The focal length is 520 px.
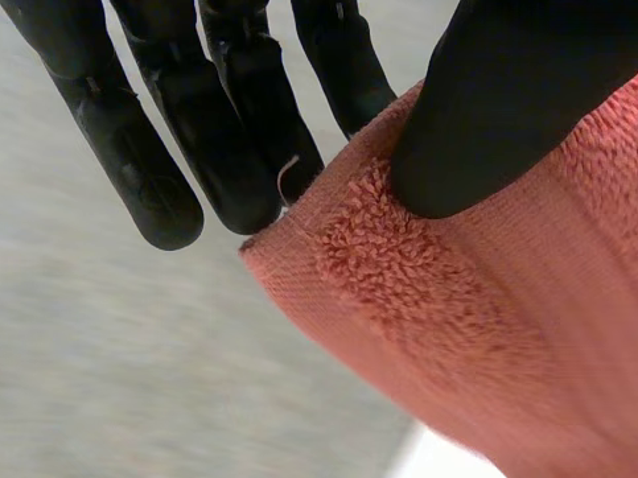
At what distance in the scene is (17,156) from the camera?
0.487 metres

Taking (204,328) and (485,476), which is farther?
(204,328)

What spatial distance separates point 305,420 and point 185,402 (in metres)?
0.124

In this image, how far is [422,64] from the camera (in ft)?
2.204

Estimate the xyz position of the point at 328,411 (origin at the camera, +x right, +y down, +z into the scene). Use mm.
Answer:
(9, 181, 542)

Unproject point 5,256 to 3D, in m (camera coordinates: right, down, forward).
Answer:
(-0.288, 0.016, 0.467)

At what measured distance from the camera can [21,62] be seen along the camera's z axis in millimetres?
504

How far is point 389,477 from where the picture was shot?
0.548 meters

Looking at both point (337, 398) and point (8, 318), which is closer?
point (8, 318)

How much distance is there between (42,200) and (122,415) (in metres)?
0.217

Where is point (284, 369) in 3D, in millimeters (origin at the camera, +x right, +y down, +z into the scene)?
(-36, 135, 535)

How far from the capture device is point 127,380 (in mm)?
482

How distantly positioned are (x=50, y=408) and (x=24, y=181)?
0.213 m

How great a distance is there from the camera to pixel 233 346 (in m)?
0.522

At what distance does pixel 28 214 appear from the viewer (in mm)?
480

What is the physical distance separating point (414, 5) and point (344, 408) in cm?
51.6

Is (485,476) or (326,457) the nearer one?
(485,476)

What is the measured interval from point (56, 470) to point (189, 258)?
22.4 centimetres

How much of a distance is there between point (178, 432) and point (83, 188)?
0.833ft

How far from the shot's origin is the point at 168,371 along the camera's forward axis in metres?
0.497

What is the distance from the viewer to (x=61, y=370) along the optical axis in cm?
46.5
